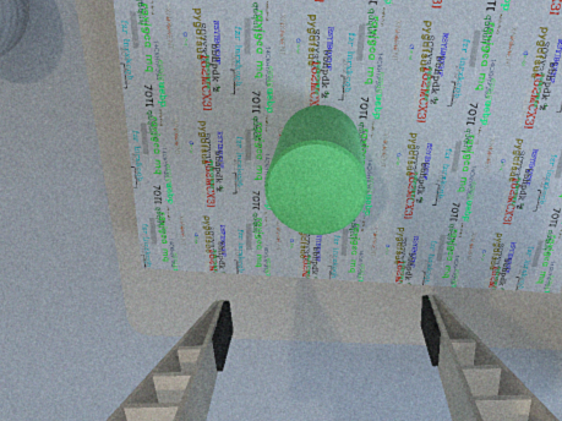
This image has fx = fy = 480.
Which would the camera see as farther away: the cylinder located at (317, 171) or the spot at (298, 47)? the spot at (298, 47)
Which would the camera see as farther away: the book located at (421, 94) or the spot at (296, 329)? the spot at (296, 329)
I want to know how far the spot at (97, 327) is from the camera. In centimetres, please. 33.8cm
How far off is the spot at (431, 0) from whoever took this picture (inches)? 8.1in
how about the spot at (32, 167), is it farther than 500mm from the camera no
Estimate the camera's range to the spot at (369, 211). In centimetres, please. 25.3cm
